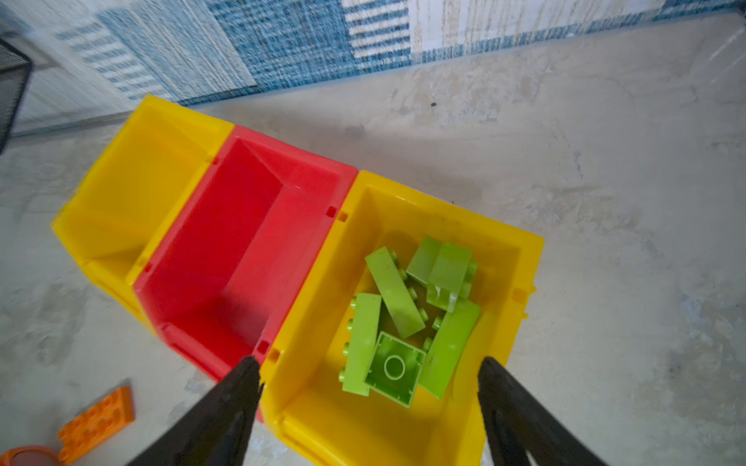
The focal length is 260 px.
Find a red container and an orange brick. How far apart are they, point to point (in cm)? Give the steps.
Red container: at (221, 279), depth ≈ 24.8 cm
Orange brick: at (110, 414), depth ≈ 23.8 cm
Offset across the image ≈ 14.9 cm
Depth offset = 24.8 - 23.8 = 1.0 cm
Distance = √(offset across the image² + depth offset²) = √(14.9² + 1.0²) = 14.9 cm
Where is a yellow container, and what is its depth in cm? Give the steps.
Position in the image: (112, 224)
Edges: (99, 285), (171, 103)
Size in the image = √((171 - 99)² + (285 - 103)²) = 196 px
True size ≈ 17.9 cm
Distance from the camera = focal length × true size / size in the image = 260 × 17.9 / 196 = 23.7 cm
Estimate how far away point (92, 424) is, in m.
0.239
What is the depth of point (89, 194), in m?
0.238
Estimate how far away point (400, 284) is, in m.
0.195
